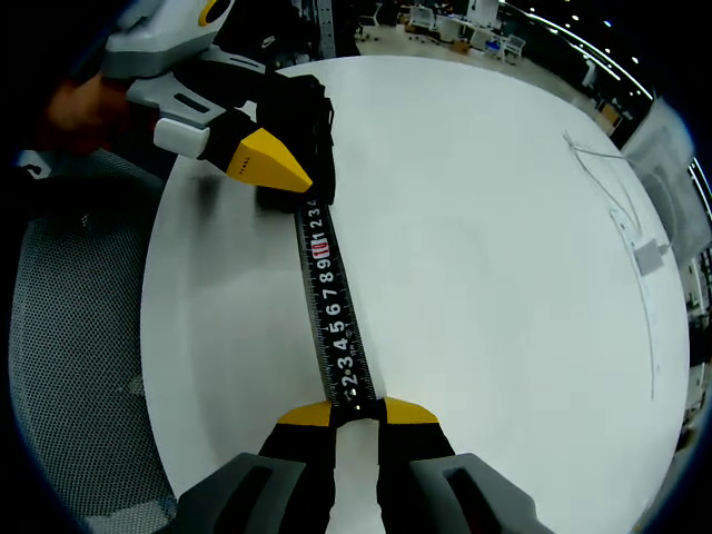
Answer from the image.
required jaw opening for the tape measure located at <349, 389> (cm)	2.3
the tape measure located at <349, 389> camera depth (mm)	107
